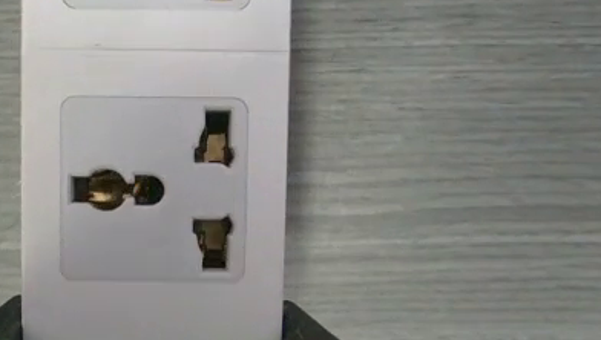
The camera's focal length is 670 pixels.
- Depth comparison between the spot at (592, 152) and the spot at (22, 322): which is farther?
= spot at (592, 152)
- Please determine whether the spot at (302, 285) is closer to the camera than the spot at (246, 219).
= no
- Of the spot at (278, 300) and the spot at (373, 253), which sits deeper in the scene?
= spot at (373, 253)
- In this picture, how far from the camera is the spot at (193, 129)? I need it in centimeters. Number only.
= 11.7
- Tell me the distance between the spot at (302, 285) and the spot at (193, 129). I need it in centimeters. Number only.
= 8.2
